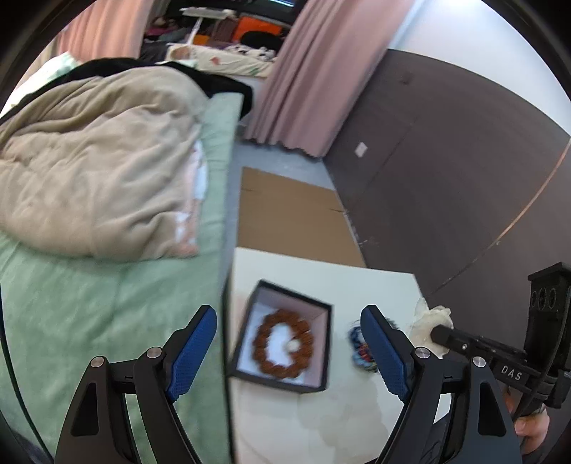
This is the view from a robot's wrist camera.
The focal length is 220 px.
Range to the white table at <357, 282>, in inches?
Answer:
16.0 in
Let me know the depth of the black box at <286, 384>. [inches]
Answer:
7.8 in
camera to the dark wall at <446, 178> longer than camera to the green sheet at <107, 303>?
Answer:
yes
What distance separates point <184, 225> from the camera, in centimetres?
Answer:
29.7 cm
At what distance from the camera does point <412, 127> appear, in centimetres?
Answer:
88.0 cm
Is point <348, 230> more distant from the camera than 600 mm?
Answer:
yes
